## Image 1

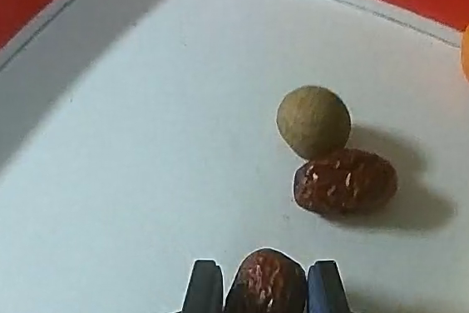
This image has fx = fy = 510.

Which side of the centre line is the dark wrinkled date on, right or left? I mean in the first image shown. right
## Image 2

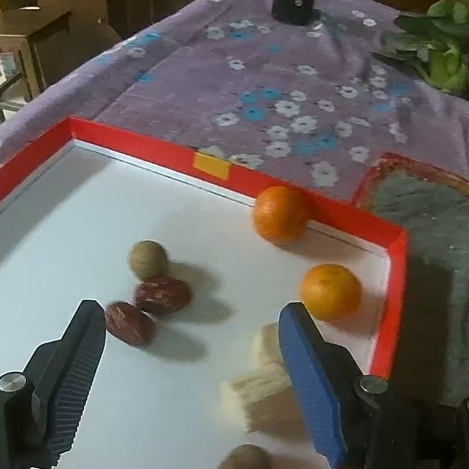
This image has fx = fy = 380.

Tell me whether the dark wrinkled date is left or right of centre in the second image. left
